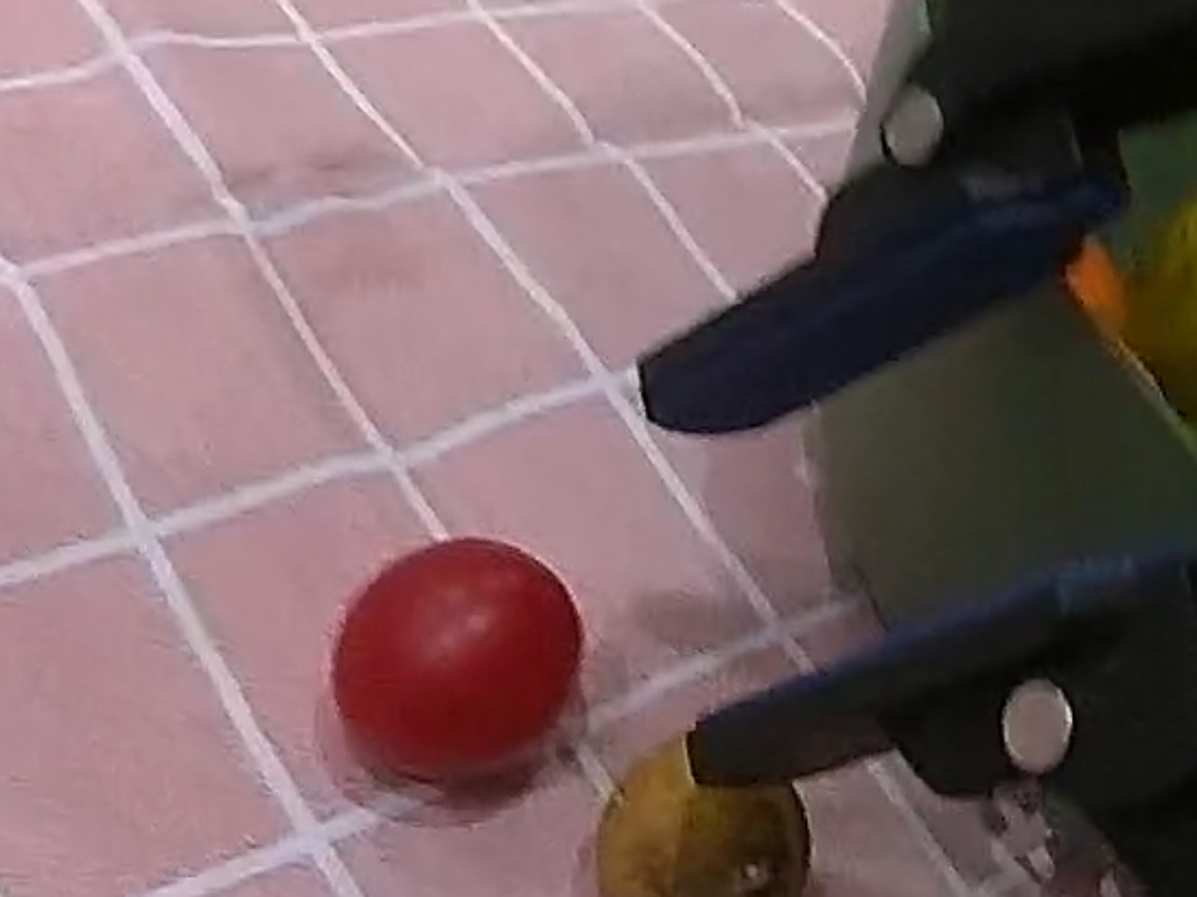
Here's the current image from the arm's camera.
In the camera image, the little red tomato at pixel (454, 663) is absent from which side of the yellow fruit at pixel (696, 871): right or left?
Options: left | right
right

Once the picture is rotated 180 degrees, which would have the larger top-origin y pixel value, the yellow fruit at pixel (696, 871) or the little red tomato at pixel (454, 663)?
Options: the yellow fruit | the little red tomato
the little red tomato

Suppose an object were set at the exact midpoint of the yellow fruit at pixel (696, 871) and the little red tomato at pixel (454, 663). Would it show up left of the yellow fruit at pixel (696, 871) in the image?
Options: no | yes
yes

